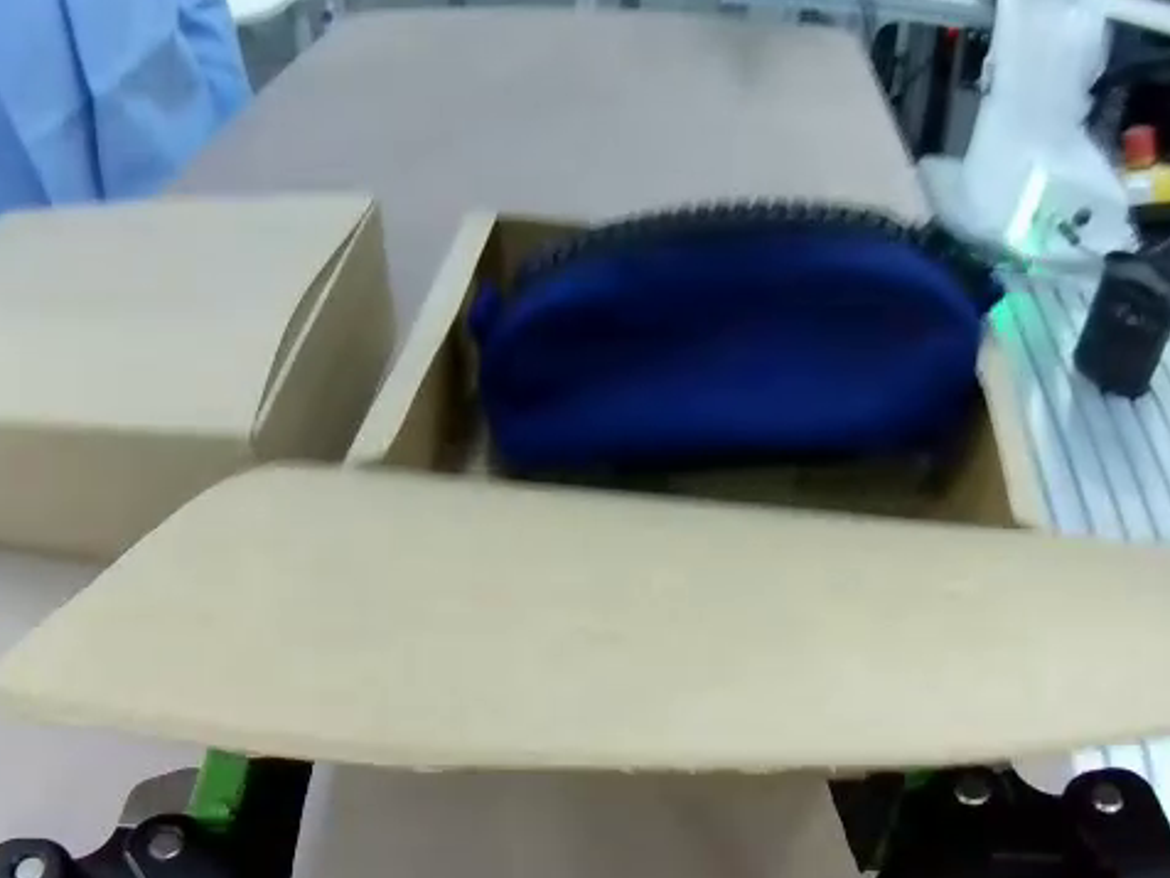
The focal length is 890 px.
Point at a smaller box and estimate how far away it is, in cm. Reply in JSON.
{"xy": [106, 375], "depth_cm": 33.6}
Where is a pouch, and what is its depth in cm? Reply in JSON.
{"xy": [721, 348], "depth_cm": 35.0}
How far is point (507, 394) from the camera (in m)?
0.377
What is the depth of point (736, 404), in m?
0.355
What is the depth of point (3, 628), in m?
0.354
